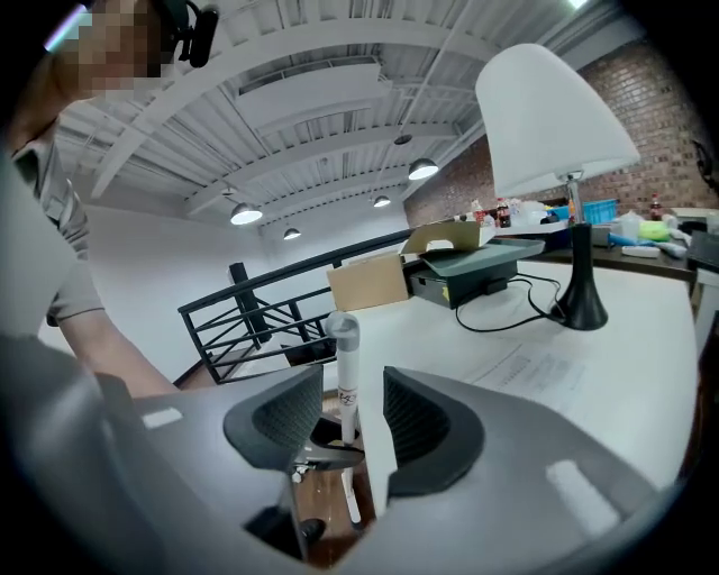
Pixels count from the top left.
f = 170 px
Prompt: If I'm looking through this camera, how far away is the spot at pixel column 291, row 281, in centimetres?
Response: Looks like 621.4 centimetres.

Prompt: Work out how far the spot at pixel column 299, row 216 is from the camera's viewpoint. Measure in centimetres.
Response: Roughly 596.1 centimetres.

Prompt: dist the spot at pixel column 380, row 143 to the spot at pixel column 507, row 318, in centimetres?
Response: They're about 341.9 centimetres apart.

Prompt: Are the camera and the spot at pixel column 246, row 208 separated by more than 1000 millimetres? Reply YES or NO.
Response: YES

